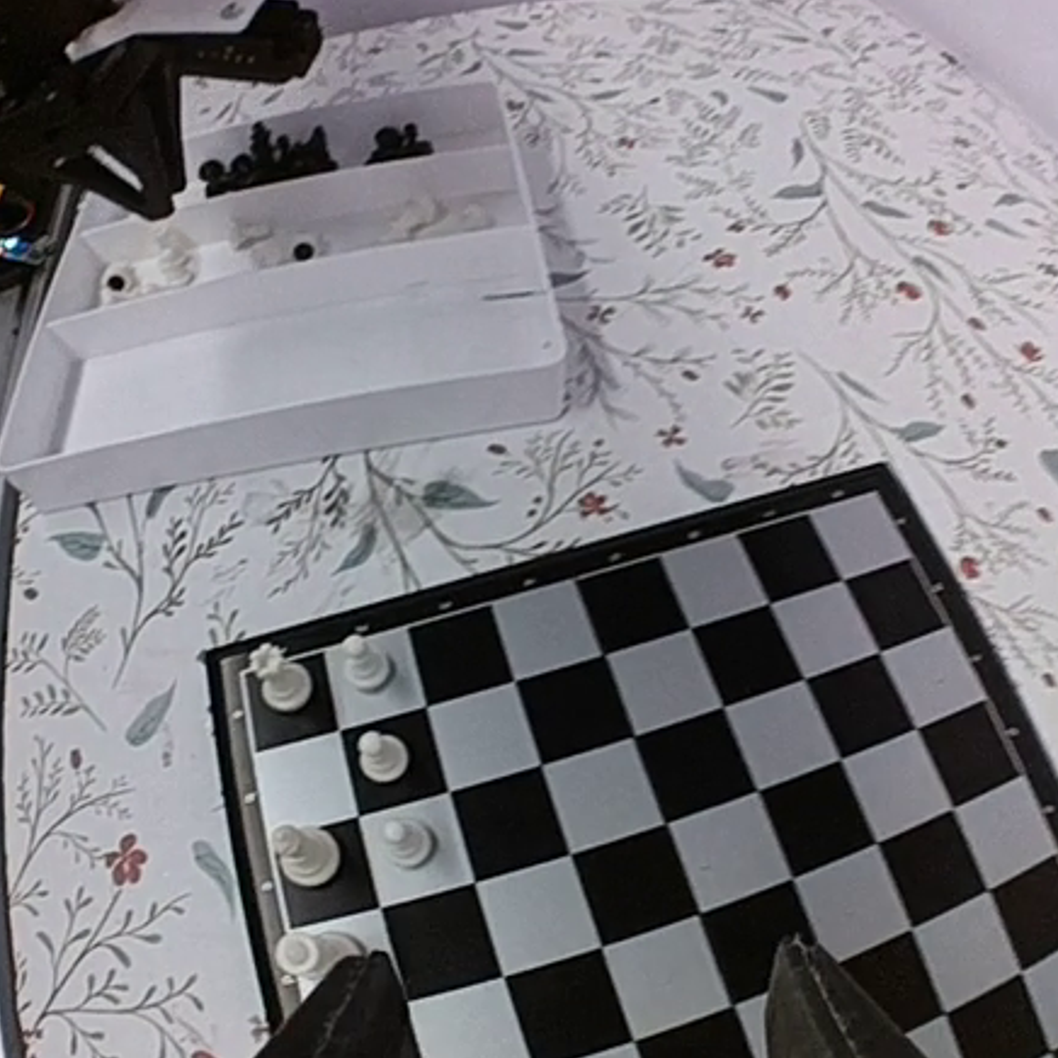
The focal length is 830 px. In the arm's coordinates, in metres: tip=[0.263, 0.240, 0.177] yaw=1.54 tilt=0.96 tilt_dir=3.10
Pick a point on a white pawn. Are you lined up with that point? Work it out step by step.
White pawn: pixel (304, 850)
Where the gripper would land, going straight down: (579, 997)
Error right in the image ~ -0.081 m
Error up in the image ~ 0.043 m
Image right, in the arm's axes = (cos(yaw), sin(yaw)) = (cos(1.54), sin(1.54)) = (0.031, 1.000)
Image up, in the arm's axes = (-sin(yaw), cos(yaw)) = (-1.000, 0.031)
Move = error right * image right + error up * image up = -0.081 * (0.031, 1.000) + 0.043 * (-1.000, 0.031) = (-0.046, -0.080) m
New position = tip + move = (0.263, 0.240) + (-0.046, -0.080) = (0.217, 0.160) m
Length of the move = sqrt((-0.046)**2 + (-0.080)**2) = 0.092 m
Lined up (within 0.02 m)? 0.092 >= 0.02, so no
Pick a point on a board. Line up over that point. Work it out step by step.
Board: pixel (707, 736)
Where the gripper would land, going straight down: (579, 997)
Error right in the image ~ 0.044 m
Error up in the image ~ 0.084 m
Image right, in the arm's axes = (cos(yaw), sin(yaw)) = (cos(1.54), sin(1.54)) = (0.031, 1.000)
Image up, in the arm's axes = (-sin(yaw), cos(yaw)) = (-1.000, 0.031)
Move = error right * image right + error up * image up = 0.044 * (0.031, 1.000) + 0.084 * (-1.000, 0.031) = (-0.083, 0.047) m
New position = tip + move = (0.263, 0.240) + (-0.083, 0.047) = (0.180, 0.287) m
Length of the move = sqrt((-0.083)**2 + 0.047**2) = 0.095 m
Lined up to begin with (within 0.02 m)? 0.095 >= 0.02, so no
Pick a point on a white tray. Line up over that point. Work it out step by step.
White tray: pixel (374, 343)
Where the gripper would land, going straight down: (579, 997)
Error right in the image ~ -0.092 m
Error up in the image ~ 0.287 m
Image right, in the arm's axes = (cos(yaw), sin(yaw)) = (cos(1.54), sin(1.54)) = (0.031, 1.000)
Image up, in the arm's axes = (-sin(yaw), cos(yaw)) = (-1.000, 0.031)
Move = error right * image right + error up * image up = -0.092 * (0.031, 1.000) + 0.287 * (-1.000, 0.031) = (-0.290, -0.083) m
New position = tip + move = (0.263, 0.240) + (-0.290, -0.083) = (-0.027, 0.157) m
Length of the move = sqrt((-0.290)**2 + (-0.083)**2) = 0.302 m
Lined up to begin with (within 0.02 m)? 0.302 >= 0.02, so no
